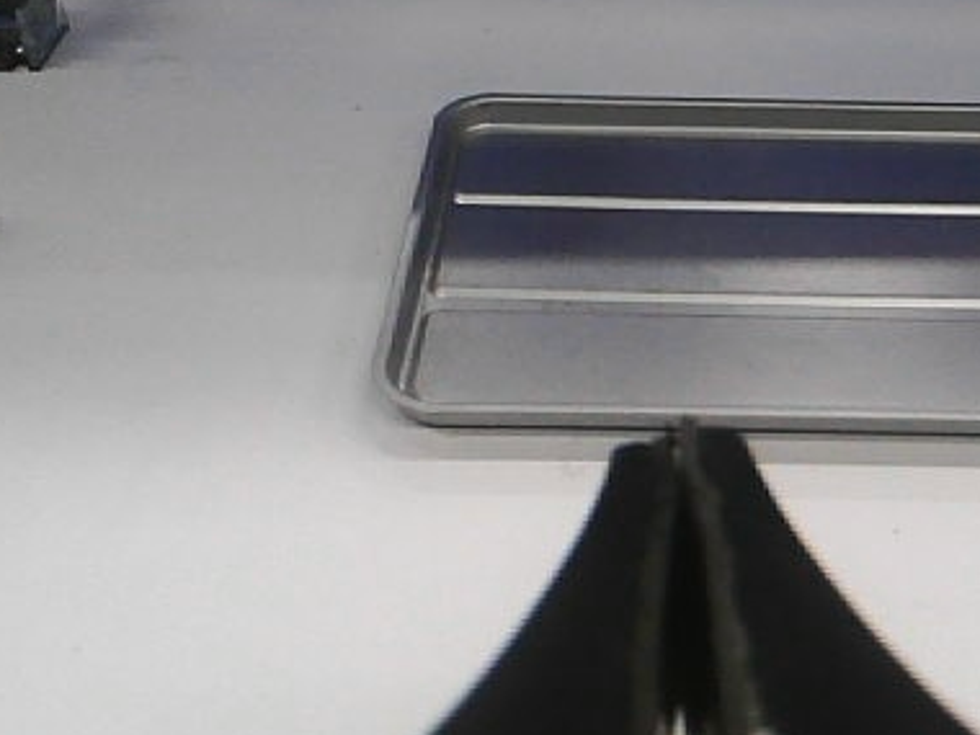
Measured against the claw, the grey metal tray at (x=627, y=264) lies left.
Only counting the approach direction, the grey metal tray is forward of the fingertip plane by 24.1 cm.
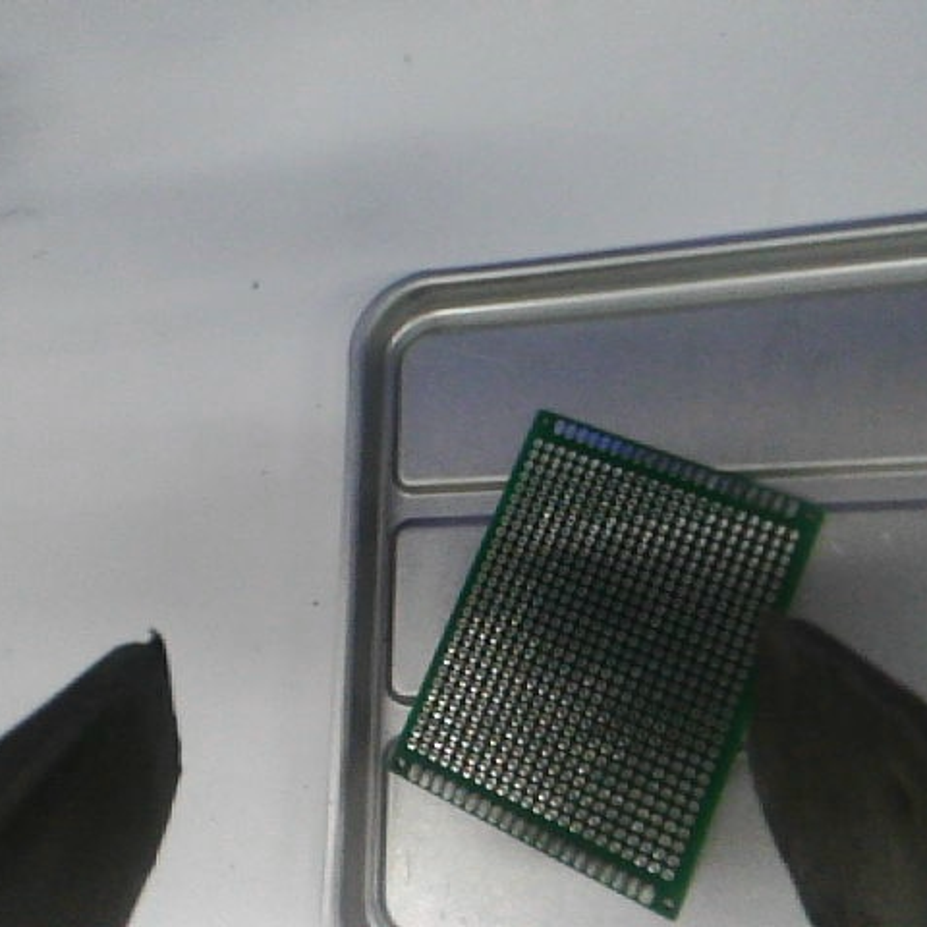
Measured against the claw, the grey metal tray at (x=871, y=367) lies right.
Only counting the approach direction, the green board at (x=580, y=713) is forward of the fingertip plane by 5.9 cm.
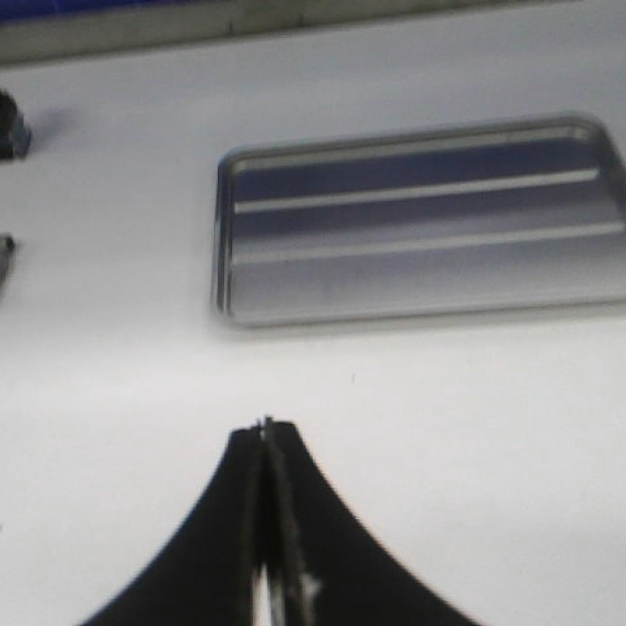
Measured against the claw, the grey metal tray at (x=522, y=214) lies right.
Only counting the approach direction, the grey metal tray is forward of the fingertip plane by 26.1 cm.
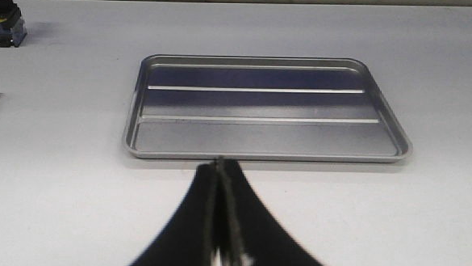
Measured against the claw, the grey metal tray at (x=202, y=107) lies left.
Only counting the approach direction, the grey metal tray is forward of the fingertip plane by 24.2 cm.
